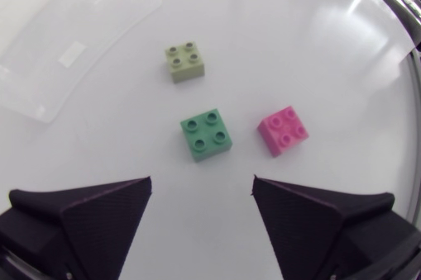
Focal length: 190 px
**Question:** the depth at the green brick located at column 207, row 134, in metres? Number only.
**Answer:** 0.141

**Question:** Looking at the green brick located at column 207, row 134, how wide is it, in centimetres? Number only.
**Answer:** 3.1

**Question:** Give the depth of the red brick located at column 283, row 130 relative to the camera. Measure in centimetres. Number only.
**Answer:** 14.0

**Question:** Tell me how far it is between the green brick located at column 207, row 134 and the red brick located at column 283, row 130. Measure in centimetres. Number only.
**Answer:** 6.1

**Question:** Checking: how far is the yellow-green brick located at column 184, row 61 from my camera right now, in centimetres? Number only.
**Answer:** 16.2

